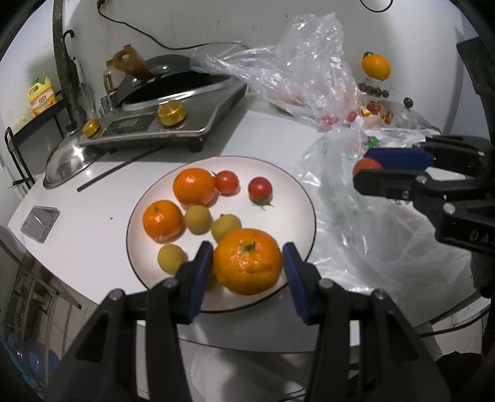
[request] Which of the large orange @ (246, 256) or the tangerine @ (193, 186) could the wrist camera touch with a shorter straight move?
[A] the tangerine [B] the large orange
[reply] [B]
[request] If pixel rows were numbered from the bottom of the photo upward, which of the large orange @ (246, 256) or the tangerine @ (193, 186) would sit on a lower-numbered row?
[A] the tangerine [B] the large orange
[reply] [B]
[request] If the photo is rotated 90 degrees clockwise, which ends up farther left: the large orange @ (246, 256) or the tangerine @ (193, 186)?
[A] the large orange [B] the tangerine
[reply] [A]
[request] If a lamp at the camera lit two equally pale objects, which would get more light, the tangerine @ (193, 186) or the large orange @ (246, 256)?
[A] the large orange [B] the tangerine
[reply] [A]
